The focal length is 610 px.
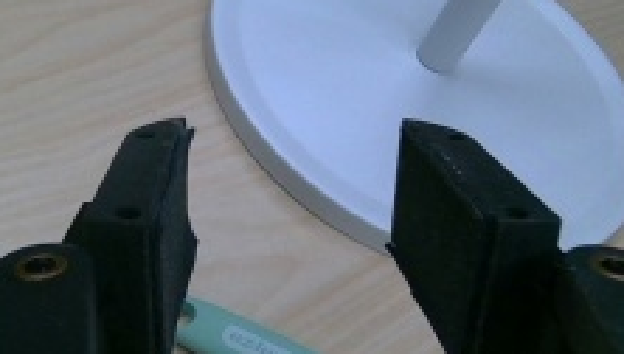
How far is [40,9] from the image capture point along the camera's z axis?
0.243 meters

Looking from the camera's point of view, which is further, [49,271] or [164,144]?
[164,144]

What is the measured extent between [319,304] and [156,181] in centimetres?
13.1

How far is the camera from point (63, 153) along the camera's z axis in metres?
0.209

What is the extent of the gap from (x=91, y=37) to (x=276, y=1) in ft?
0.275

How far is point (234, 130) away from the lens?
0.781 feet

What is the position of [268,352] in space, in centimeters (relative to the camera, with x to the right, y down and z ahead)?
(-1.4, 5.3, 18.4)

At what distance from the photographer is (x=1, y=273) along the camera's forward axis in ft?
0.229

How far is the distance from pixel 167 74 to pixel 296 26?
0.204 ft

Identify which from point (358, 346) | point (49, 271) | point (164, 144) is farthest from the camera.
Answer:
point (358, 346)

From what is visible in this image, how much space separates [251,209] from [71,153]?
6.7 cm

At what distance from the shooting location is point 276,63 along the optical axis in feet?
0.827

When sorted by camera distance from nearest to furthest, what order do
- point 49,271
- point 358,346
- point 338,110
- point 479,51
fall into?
point 49,271
point 358,346
point 338,110
point 479,51

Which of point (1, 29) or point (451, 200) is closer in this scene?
point (451, 200)

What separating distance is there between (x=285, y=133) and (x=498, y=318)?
15.4cm

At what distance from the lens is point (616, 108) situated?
1.011ft

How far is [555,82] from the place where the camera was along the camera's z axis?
1.000ft

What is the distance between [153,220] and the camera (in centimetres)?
7.8

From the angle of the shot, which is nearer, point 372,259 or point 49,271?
point 49,271

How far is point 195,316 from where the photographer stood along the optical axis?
0.605 ft

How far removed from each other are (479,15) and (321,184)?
0.102 metres

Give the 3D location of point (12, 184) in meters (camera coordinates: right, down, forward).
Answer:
(-0.101, 0.002, 0.196)

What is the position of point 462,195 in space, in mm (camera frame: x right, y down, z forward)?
(21, 3, 88)
